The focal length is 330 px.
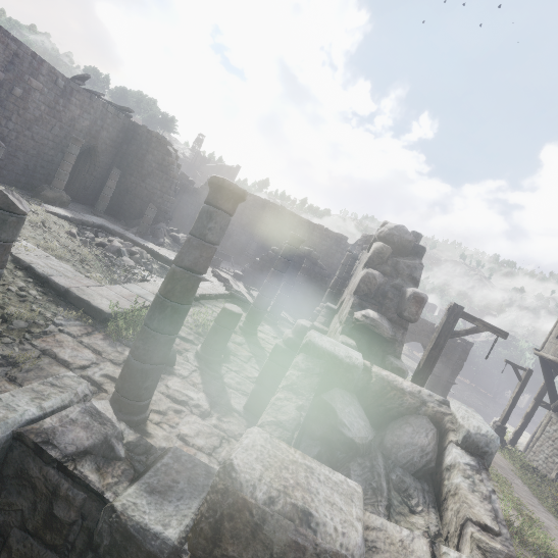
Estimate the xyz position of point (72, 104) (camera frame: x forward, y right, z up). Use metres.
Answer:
(19.32, -12.31, 10.49)

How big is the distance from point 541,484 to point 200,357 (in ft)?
56.0

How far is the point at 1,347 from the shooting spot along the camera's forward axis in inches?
217

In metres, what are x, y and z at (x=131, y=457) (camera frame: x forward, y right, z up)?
(2.34, -1.01, -1.22)

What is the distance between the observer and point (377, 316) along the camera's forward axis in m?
3.69

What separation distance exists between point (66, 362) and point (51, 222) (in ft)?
32.6

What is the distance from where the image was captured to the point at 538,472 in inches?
661

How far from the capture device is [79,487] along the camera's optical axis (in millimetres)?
2005

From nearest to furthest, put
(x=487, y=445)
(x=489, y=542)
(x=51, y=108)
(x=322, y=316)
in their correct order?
(x=489, y=542) < (x=487, y=445) < (x=322, y=316) < (x=51, y=108)

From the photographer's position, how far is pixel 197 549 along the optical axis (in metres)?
1.43

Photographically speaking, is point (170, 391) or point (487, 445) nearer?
point (487, 445)

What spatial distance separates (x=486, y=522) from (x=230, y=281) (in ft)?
52.9

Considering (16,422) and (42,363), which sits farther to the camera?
(42,363)

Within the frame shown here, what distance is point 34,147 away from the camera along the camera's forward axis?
18.6m

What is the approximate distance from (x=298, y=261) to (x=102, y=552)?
65.5 feet

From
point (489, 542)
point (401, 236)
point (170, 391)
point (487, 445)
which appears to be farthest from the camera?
point (170, 391)

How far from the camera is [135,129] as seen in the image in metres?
24.0

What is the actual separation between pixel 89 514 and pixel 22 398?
2.94 ft

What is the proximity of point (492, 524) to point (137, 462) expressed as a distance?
2123 mm

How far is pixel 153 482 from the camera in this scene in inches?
86.2

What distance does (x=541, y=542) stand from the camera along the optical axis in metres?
8.49

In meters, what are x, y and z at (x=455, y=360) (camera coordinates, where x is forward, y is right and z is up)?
(27.81, 15.06, -6.88)

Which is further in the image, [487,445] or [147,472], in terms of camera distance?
[147,472]
